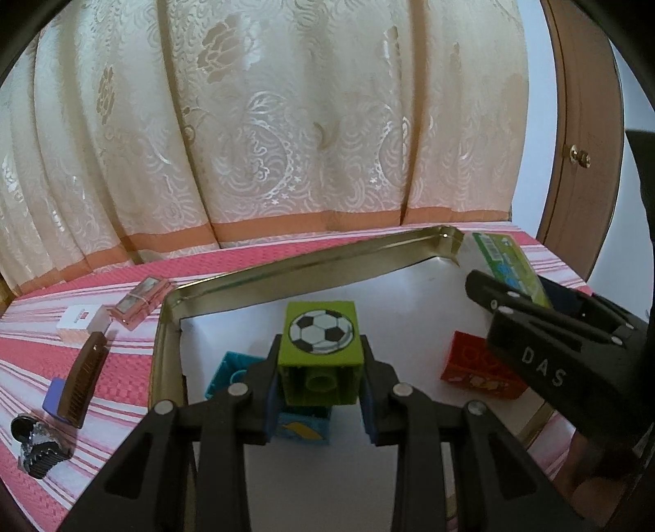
<question>how wide would u say the green block is
[millimetres] Roughly is fine.</question>
<answer>Around 31 mm.</answer>
